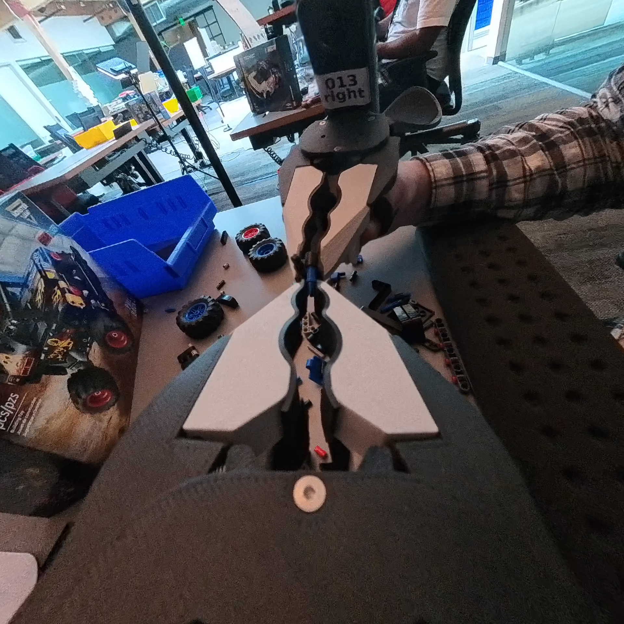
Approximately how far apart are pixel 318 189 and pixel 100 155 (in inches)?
93.28

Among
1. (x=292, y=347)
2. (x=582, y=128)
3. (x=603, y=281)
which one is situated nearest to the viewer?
(x=292, y=347)

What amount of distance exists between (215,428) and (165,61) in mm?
1555

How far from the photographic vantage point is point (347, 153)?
198 millimetres

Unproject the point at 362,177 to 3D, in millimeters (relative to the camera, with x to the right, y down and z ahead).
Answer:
(35, -95, 185)

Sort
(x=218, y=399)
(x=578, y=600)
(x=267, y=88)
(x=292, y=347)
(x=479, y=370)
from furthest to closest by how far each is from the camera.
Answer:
1. (x=267, y=88)
2. (x=479, y=370)
3. (x=292, y=347)
4. (x=218, y=399)
5. (x=578, y=600)

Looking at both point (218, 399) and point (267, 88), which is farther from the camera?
point (267, 88)

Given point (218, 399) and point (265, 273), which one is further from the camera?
point (265, 273)

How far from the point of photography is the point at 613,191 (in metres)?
0.28

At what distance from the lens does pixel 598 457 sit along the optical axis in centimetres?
14.3

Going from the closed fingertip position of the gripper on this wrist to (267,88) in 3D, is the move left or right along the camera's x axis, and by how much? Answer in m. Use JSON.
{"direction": "left", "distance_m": 0.233}

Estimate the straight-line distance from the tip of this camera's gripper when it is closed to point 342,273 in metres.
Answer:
0.18

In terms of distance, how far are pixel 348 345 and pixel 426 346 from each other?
172mm

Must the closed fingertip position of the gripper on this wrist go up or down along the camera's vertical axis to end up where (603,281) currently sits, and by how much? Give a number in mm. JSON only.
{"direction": "up", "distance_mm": 100}

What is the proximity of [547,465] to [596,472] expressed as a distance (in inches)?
0.83

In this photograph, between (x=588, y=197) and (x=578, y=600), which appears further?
(x=588, y=197)

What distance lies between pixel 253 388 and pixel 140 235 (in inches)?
24.84

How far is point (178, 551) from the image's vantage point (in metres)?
0.04

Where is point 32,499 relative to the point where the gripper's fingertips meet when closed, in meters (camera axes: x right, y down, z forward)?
(-0.225, 0.166, 0.059)

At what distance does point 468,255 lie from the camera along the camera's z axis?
0.27 meters

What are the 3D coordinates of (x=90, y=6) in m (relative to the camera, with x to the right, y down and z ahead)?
(-4.052, -5.572, 4.782)

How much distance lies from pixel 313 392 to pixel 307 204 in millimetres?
160

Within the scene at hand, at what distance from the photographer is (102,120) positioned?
4034 mm

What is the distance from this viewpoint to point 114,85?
4.87 metres

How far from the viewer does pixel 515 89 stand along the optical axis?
7.835 ft

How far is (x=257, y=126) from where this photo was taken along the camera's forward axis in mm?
1336

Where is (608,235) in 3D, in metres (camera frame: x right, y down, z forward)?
(1.251, -0.321, 1.103)
